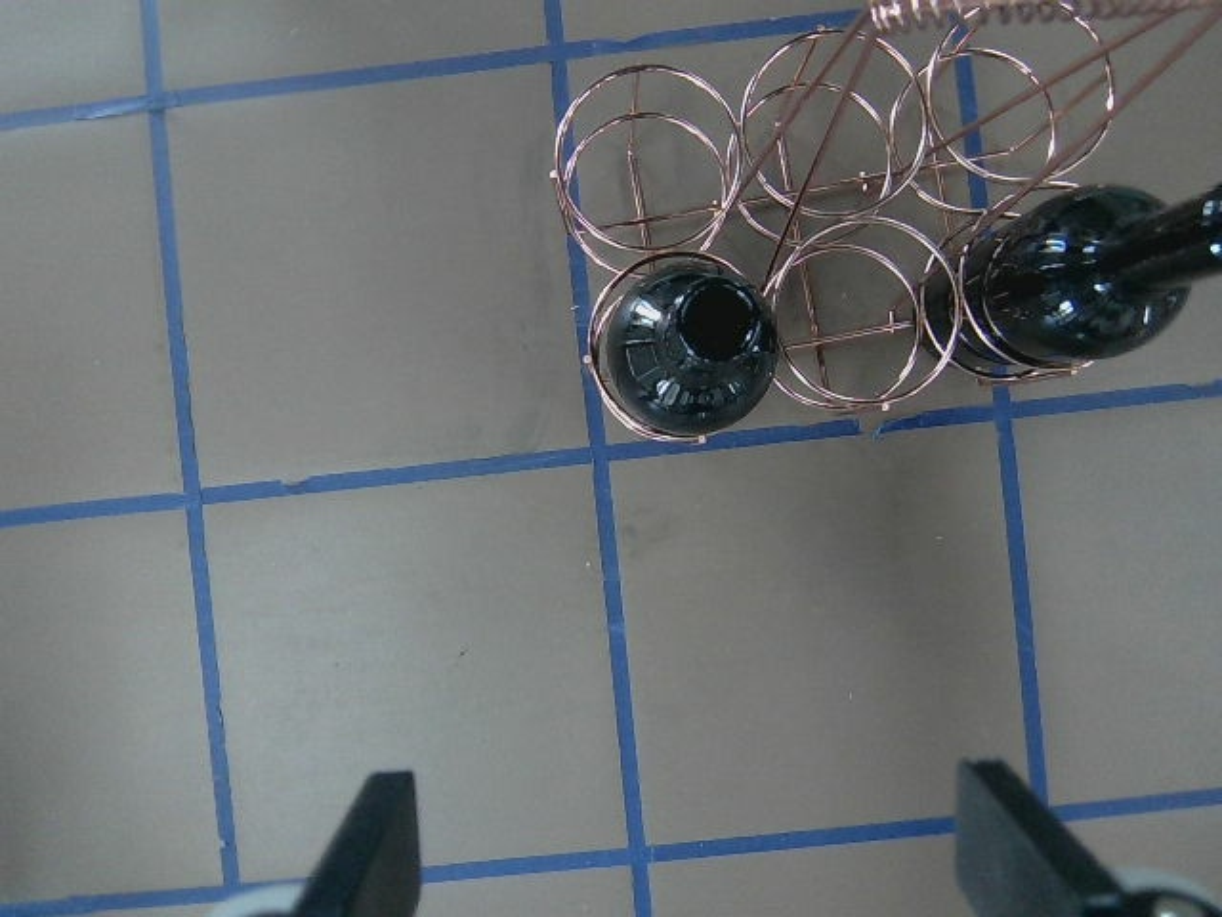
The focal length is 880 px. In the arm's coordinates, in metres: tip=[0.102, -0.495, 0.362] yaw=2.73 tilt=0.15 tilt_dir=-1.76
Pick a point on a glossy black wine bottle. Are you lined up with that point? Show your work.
Glossy black wine bottle: pixel (1083, 277)
Spot straight below the gripper: (659, 587)
Offset right in the image: about 0.167 m
Offset up in the image: about 0.135 m
Image right, in the arm's axes = (cos(yaw), sin(yaw)) = (cos(2.73), sin(2.73)) = (-0.916, 0.400)
Image up, in the arm's axes = (-sin(yaw), cos(yaw)) = (-0.400, -0.916)
Move = offset right * image right + offset up * image up = 0.167 * (-0.916, 0.400) + 0.135 * (-0.400, -0.916) = (-0.207, -0.057) m
Target = tip + move = (0.102, -0.495) + (-0.207, -0.057) = (-0.105, -0.552) m
Distance to move = sqrt((-0.207)^2 + (-0.057)^2) = 0.215 m
Lined up (within 0.02 m)? 0.215 >= 0.02, so no
